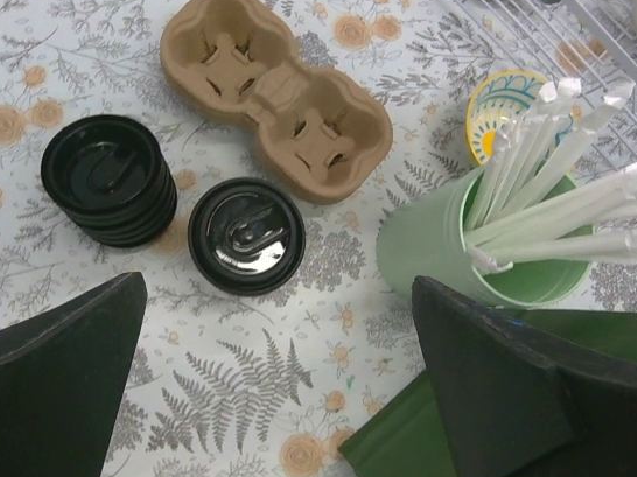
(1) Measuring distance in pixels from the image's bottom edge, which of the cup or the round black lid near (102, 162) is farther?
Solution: the round black lid
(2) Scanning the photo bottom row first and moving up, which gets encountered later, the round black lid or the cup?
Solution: the round black lid
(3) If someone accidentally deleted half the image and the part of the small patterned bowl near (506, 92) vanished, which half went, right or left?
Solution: right
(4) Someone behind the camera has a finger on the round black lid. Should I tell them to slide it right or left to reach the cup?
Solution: right
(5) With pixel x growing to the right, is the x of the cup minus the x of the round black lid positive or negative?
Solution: positive
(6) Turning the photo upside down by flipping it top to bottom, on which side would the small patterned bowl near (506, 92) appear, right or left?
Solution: right
